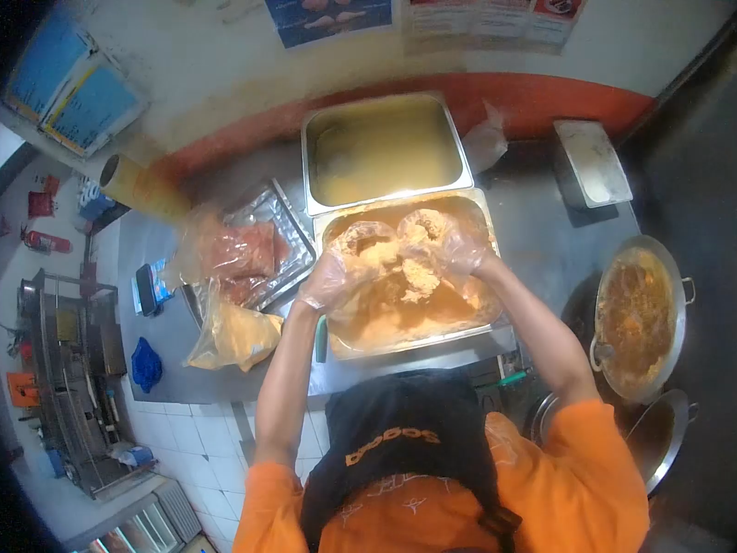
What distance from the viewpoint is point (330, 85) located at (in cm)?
54.4

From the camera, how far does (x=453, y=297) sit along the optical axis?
576 millimetres

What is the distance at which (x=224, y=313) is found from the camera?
533 mm

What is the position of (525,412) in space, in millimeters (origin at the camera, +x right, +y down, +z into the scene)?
(475, 430, 712)

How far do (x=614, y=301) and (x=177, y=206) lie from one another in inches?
48.04

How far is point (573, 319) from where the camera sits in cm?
74.5

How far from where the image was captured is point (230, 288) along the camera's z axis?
623 millimetres

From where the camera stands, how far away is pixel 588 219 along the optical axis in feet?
2.516

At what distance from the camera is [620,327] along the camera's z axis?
0.525m

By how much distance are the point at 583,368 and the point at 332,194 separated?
1.991 ft

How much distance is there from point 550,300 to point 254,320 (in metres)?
0.836

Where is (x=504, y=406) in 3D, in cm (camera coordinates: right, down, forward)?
(39.7, 39.6, 71.5)

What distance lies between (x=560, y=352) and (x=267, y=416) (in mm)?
426

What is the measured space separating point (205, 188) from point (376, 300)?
551mm

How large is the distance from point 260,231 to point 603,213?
3.751 feet

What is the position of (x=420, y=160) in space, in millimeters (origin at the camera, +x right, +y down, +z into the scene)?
(114, -262, 598)

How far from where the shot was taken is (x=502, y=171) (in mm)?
836

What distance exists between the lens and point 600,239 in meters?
0.759
